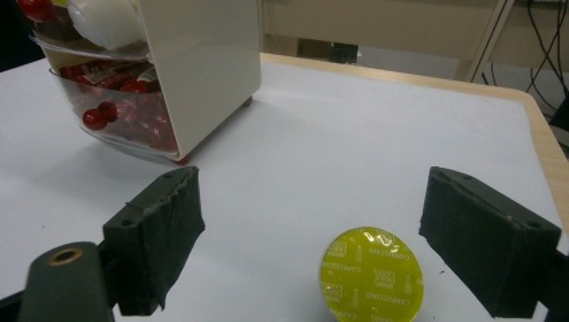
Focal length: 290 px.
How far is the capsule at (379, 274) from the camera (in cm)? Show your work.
Actual span ≈ 5.3 cm
Opposite edges: (318, 274), (422, 274)
Apparent span = 422 − 318 = 104 px
Distance from the camera = focal length × actual span / apparent span = 290 × 5.3 / 104 = 14.8 cm
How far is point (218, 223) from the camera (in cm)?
22.1
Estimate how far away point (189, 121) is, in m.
0.247
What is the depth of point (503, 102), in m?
0.368
